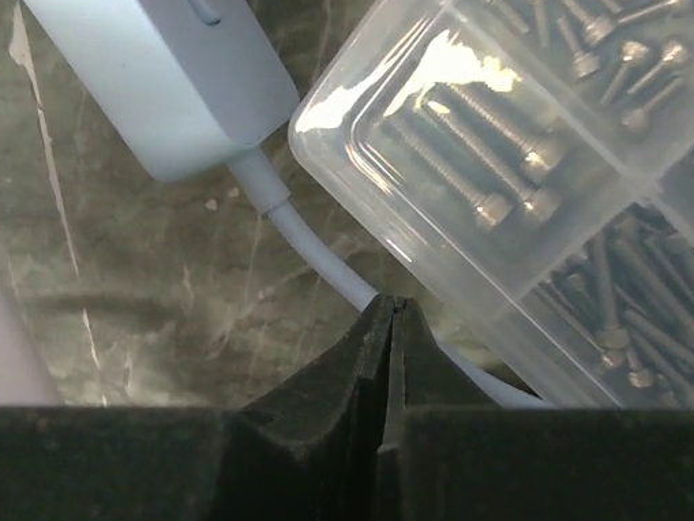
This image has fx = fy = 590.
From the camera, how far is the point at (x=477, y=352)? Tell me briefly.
In camera coordinates, the point at (x=477, y=352) has a depth of 7 inches.

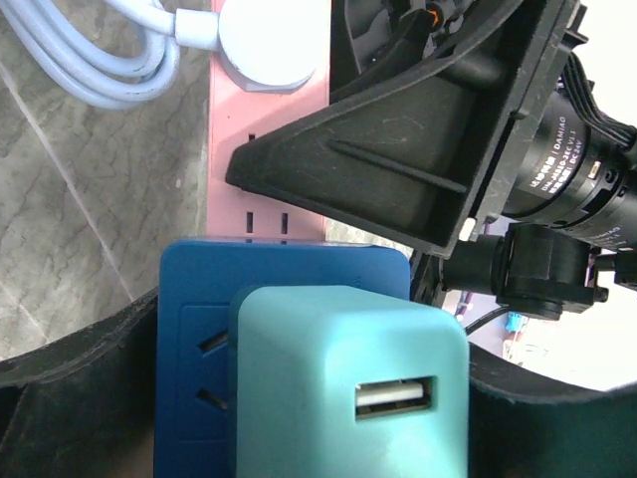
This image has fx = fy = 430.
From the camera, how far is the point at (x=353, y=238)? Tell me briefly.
In camera coordinates, the point at (x=353, y=238) has a depth of 14 inches.

